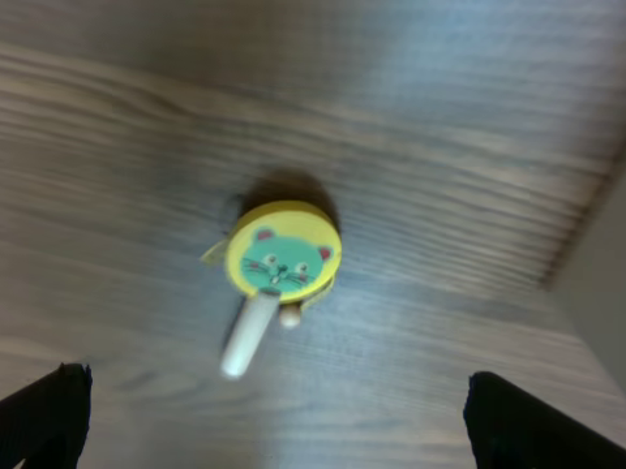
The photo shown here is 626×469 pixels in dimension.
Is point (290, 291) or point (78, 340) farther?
point (78, 340)

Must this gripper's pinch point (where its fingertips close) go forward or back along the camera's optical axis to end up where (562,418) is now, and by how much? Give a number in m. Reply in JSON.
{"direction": "back", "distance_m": 0.022}

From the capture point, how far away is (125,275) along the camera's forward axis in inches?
8.08

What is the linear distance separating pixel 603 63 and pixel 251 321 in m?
0.17

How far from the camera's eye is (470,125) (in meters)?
0.17

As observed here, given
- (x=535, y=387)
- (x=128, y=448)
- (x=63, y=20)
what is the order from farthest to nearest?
(x=128, y=448)
(x=535, y=387)
(x=63, y=20)

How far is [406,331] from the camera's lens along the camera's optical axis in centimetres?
21.5

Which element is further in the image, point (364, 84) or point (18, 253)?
point (18, 253)

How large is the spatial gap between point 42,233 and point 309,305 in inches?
5.32

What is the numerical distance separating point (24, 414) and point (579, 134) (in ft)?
0.63

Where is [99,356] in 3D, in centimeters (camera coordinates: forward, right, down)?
(23.2, -12.2, 7.0)

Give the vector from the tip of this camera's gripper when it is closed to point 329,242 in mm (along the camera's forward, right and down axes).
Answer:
(84, 15, -30)

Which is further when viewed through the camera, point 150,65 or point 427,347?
point 427,347

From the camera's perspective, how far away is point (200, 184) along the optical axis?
182 mm

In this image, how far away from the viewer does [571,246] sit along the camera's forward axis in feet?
0.62

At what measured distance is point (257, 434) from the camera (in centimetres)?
25.6

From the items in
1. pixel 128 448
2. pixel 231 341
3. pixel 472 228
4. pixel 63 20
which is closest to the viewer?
pixel 63 20

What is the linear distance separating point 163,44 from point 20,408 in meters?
0.14

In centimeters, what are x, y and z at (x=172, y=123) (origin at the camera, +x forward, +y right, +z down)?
(17.0, -5.8, -4.6)

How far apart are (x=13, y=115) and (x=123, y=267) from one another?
8.2cm

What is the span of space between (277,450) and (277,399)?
0.04 m

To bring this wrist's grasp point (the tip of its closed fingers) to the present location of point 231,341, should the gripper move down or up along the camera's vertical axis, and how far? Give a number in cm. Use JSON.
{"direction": "down", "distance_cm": 1.9}

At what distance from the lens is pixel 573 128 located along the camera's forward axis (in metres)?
0.17

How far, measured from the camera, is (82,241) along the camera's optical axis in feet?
0.65

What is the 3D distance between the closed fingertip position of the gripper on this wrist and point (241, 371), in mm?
129

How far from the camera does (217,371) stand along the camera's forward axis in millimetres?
233

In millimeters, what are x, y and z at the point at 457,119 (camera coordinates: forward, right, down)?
(166, 55, -44)
